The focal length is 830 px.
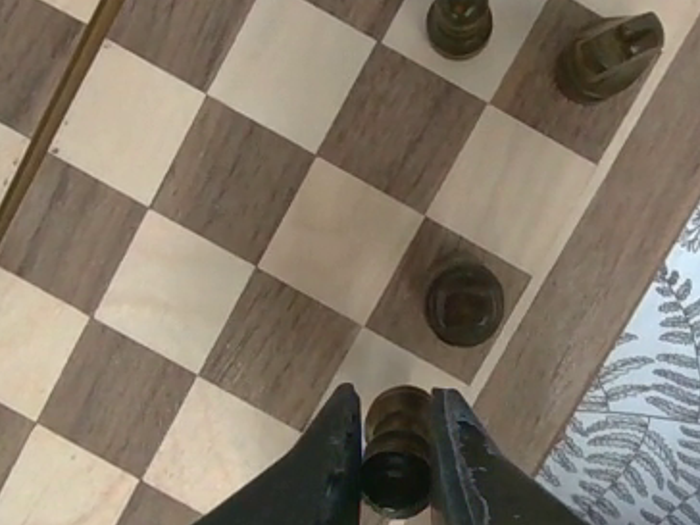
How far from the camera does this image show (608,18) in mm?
186

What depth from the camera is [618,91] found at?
182mm

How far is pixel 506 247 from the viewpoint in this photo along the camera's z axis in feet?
0.655

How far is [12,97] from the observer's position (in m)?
0.209

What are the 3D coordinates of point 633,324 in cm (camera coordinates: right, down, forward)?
(7.8, 1.7, 22.2)

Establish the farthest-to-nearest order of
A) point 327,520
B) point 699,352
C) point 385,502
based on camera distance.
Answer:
point 699,352 > point 385,502 > point 327,520

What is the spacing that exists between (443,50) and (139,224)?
84 mm

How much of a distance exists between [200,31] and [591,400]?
139 millimetres

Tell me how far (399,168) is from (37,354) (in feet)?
0.330

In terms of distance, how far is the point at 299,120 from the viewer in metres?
0.203

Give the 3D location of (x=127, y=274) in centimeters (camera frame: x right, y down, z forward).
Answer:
(-5.4, 0.3, 20.8)

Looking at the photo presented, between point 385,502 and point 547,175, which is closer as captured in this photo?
point 385,502

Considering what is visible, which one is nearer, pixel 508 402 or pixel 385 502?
pixel 385 502

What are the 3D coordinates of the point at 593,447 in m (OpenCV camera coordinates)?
(0.067, 0.051, 0.224)

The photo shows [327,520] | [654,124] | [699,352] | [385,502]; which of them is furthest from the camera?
[699,352]

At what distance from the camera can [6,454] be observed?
0.212 meters

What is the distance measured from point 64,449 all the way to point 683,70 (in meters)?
0.177

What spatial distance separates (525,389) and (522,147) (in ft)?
0.193

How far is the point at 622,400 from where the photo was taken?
0.223 m

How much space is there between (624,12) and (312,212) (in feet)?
0.288

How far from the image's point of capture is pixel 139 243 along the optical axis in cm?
20.7

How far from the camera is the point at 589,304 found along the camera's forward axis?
0.651ft
